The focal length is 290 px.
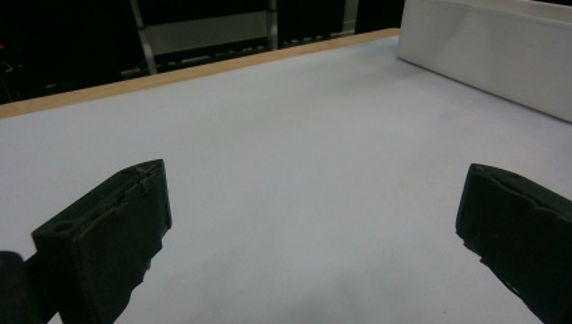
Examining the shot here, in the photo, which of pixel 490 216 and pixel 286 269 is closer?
pixel 490 216

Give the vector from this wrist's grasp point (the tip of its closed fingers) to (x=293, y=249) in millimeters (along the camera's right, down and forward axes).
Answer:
(-5, 50, 81)

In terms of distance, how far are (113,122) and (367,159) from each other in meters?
0.27

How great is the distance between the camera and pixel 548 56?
314mm

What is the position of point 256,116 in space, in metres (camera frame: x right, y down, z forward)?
(-0.033, -0.051, 0.331)

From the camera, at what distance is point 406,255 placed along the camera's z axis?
191mm

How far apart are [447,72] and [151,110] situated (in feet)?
1.31

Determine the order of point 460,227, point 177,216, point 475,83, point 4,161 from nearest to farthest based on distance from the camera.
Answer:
1. point 460,227
2. point 177,216
3. point 4,161
4. point 475,83

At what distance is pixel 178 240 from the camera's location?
0.20 metres

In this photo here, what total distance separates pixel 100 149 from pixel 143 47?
57.35 inches

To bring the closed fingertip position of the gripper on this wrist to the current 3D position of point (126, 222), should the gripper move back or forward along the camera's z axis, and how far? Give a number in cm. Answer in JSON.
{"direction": "back", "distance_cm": 4.6}

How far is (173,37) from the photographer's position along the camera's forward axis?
1.59 metres

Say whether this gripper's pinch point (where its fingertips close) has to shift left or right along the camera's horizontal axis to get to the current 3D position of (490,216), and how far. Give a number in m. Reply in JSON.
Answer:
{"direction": "right", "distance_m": 0.043}

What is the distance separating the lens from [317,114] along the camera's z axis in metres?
0.34

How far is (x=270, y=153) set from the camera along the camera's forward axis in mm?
277

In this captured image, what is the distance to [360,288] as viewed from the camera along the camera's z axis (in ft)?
0.57

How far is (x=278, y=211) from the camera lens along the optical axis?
0.22m

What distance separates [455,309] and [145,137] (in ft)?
0.96

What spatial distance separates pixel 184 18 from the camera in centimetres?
170.4

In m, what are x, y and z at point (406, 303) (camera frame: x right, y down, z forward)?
(0.069, 0.081, 0.167)

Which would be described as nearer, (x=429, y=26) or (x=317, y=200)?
(x=317, y=200)

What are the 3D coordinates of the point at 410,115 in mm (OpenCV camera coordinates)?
(143, -54, 335)

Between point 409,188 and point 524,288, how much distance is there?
0.18 metres

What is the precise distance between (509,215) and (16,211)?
0.29 meters

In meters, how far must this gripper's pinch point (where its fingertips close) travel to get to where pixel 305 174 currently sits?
0.14

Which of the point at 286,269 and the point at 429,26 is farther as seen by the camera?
the point at 429,26

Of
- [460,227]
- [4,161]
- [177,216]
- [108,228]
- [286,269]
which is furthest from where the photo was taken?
[4,161]
